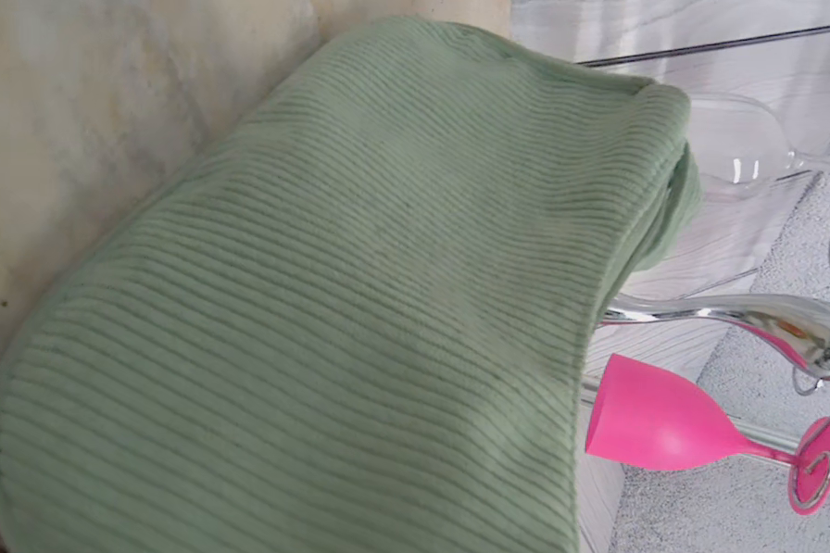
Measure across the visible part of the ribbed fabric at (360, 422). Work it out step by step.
Physical span ≈ 12.7 cm
Endpoints: (4, 359), (573, 461)
Apparent span = √((573 - 4)² + (461 - 359)²) = 578 px
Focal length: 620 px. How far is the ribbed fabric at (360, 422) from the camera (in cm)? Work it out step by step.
Distance = focal length · physical span / apparent span = 620 · 12.7 / 578 = 13.6 cm
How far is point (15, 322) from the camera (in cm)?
15.0
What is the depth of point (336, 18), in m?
0.247
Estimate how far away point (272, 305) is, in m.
0.145
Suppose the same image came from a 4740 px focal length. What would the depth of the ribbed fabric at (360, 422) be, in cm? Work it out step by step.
Distance = focal length · physical span / apparent span = 4740 · 12.7 / 578 = 104.1 cm
